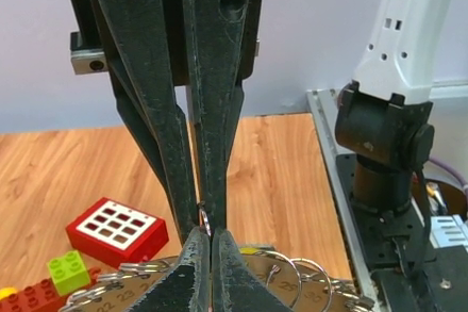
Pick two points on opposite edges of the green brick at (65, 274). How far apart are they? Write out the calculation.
True size ≈ 3.2 cm
Edge pixels: (52, 280), (84, 266)
Apparent size = sqrt((84 - 52)^2 + (280 - 266)^2) = 35 px
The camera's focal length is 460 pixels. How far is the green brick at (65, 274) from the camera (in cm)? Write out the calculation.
Depth = focal length * true size / apparent size = 460 * 3.2 / 35 = 42.1 cm
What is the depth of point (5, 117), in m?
0.836
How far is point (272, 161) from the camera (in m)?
0.637
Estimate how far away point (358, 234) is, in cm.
50.0
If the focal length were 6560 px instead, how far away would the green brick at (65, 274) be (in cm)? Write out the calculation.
Depth = focal length * true size / apparent size = 6560 * 3.2 / 35 = 599.8 cm
